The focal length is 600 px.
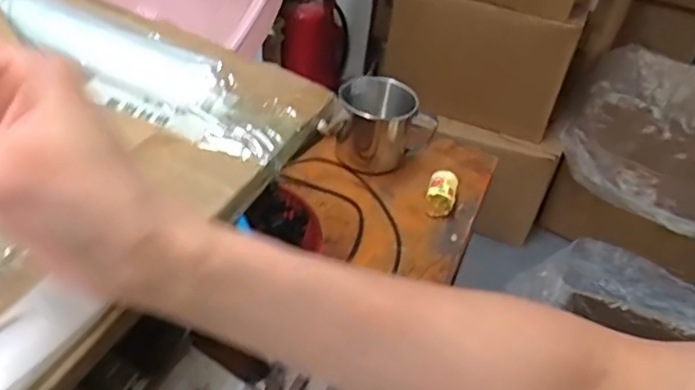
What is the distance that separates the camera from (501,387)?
26.5cm

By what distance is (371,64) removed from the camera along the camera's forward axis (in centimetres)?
205.9

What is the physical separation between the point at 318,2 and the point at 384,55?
0.860 ft

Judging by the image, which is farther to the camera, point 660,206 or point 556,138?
point 556,138

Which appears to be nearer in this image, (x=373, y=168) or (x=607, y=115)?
(x=373, y=168)

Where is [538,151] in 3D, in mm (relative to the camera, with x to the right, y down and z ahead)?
(473, -108, 1474)

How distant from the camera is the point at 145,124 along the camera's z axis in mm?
343

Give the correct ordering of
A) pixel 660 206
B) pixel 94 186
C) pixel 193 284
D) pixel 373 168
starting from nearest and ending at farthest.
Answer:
pixel 94 186
pixel 193 284
pixel 373 168
pixel 660 206

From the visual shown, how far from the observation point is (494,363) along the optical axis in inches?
10.42

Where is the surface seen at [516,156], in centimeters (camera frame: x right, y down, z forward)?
(42.5, -9.6, 149.6)

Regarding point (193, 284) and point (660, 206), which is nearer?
point (193, 284)

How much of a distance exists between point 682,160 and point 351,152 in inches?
39.78

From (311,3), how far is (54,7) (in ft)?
4.956

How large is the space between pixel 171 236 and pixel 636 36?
2.131 meters

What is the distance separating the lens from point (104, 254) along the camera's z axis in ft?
0.651

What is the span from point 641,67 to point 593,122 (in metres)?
0.220

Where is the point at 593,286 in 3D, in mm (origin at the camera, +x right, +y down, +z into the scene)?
(392, 145, 948)

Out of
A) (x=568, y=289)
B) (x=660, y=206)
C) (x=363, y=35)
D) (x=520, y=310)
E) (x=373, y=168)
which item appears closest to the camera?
(x=520, y=310)

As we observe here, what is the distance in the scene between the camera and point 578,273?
3.031ft

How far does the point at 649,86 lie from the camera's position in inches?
60.23

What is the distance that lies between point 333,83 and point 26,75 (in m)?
1.909

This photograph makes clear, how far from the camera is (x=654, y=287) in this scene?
3.028 feet

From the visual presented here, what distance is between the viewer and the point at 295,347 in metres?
0.247
